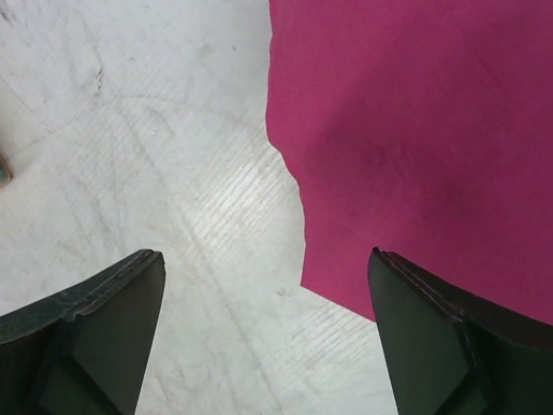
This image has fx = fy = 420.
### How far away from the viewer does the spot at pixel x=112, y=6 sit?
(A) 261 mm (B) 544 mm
A

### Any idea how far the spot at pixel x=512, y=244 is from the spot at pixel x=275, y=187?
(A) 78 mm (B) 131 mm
B

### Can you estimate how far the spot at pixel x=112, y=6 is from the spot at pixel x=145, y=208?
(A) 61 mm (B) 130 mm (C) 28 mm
B

